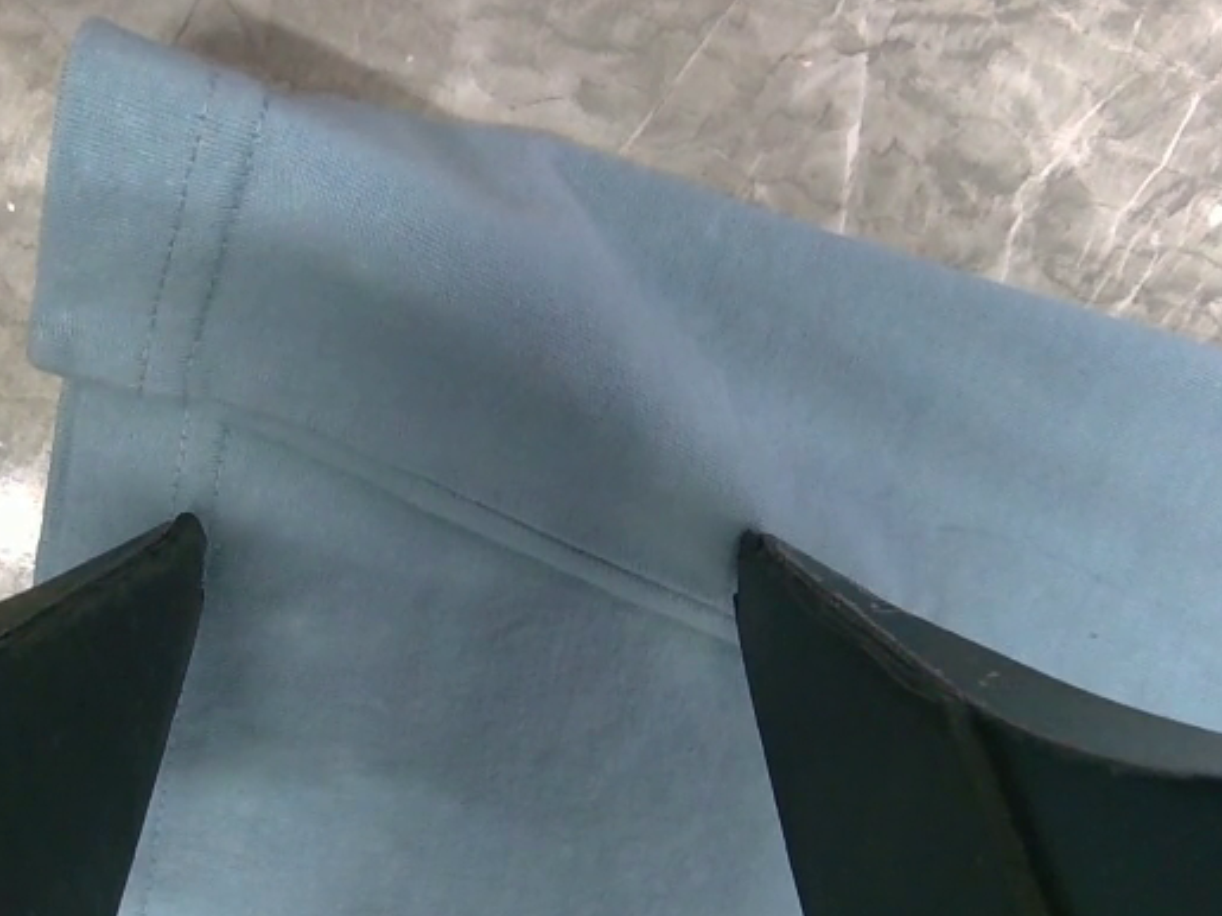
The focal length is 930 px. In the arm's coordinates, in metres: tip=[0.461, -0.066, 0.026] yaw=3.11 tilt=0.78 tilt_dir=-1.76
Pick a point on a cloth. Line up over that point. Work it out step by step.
Cloth: at (478, 385)
Spot straight below the gripper: (462, 538)
Error right in the image ≈ 0.001 m
Error up in the image ≈ 0.026 m
Image right, in the arm's axes = (cos(yaw), sin(yaw)) = (cos(3.11), sin(3.11)) = (-1.000, 0.032)
Image up, in the arm's axes = (-sin(yaw), cos(yaw)) = (-0.032, -1.000)
Move = error right × image right + error up × image up = 0.001 × (-1.000, 0.032) + 0.026 × (-0.032, -1.000) = (-0.002, -0.026) m
New position = tip + move = (0.461, -0.066) + (-0.002, -0.026) = (0.459, -0.092) m
Distance to move = √((-0.002)² + (-0.026)²) = 0.026 m
Lined up before moving (within 0.02 m)? 0.026 ≥ 0.02, so no
